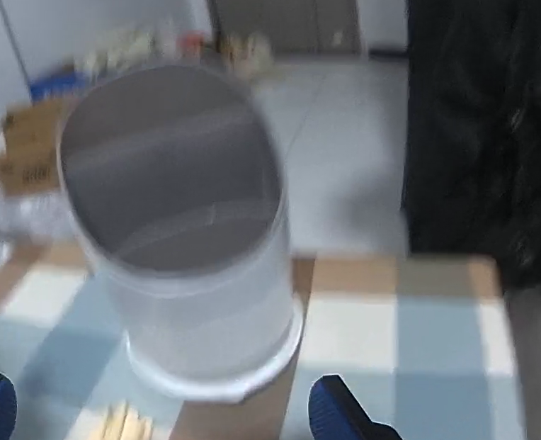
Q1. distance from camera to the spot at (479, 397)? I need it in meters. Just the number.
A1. 0.225

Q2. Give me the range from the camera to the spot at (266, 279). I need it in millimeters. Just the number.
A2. 197

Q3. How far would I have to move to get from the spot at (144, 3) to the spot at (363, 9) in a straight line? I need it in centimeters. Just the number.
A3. 116.3

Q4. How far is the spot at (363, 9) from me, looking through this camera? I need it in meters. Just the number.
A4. 2.177

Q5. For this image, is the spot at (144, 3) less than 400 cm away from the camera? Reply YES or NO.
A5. YES

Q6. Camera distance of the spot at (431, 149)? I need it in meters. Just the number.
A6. 0.405

